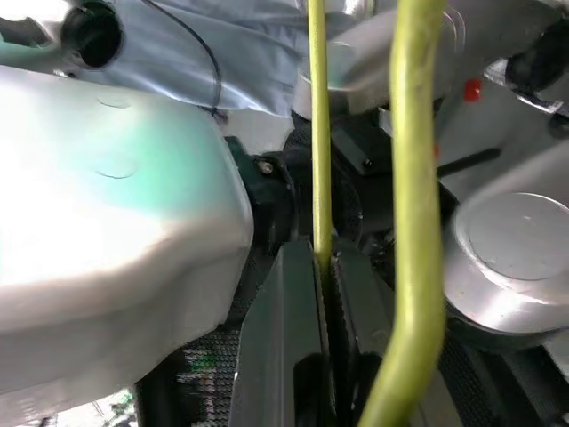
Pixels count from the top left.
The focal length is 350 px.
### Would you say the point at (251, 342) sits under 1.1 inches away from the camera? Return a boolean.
False

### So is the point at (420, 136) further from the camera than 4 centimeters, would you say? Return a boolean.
True

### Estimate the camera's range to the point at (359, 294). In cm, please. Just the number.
7.1

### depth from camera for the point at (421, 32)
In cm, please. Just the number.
5.3

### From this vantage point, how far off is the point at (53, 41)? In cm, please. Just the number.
34.3

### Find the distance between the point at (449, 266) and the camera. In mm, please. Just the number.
229

